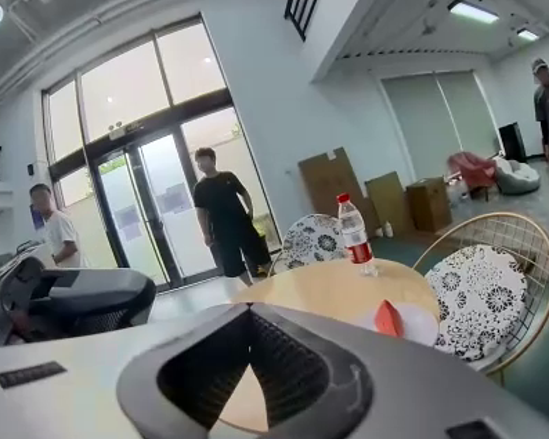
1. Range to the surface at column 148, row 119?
about 252.9 cm
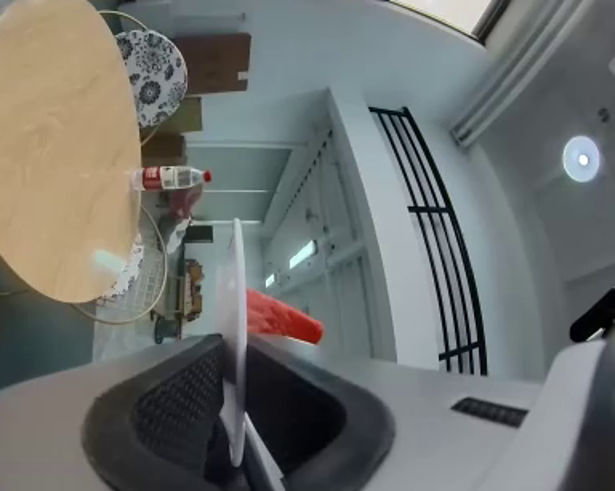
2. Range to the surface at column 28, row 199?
about 15.3 cm
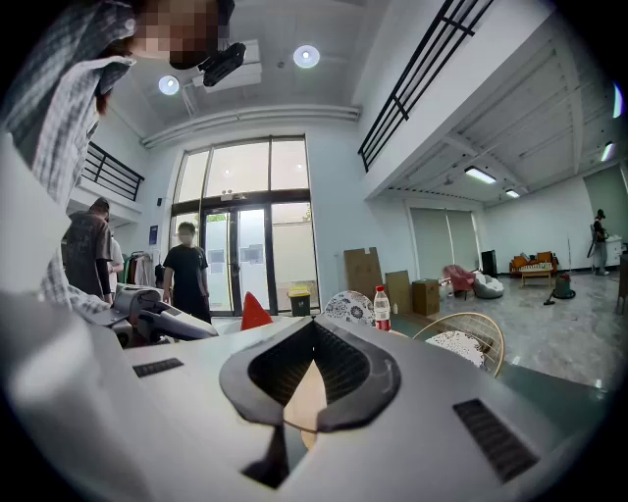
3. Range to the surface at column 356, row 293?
about 101.9 cm
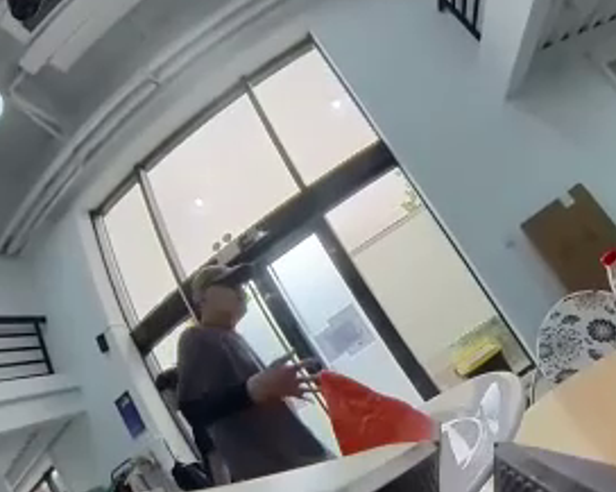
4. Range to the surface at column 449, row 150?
about 267.4 cm
